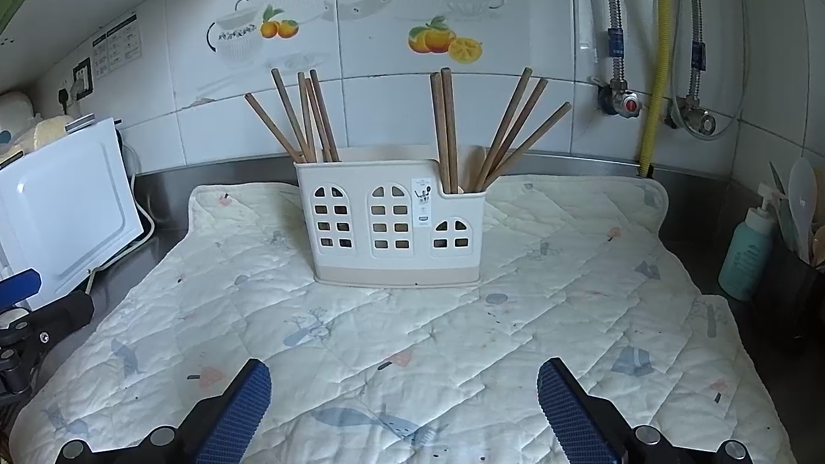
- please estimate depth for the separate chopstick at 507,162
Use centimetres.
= 31.6
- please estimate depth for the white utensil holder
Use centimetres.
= 36.3
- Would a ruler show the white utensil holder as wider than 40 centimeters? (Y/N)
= N
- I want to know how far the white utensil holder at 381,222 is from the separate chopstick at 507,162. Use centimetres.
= 13.9
